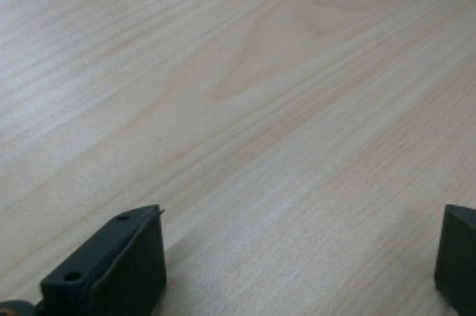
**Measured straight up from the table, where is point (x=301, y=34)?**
0.000 m

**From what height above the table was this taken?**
0.106 m

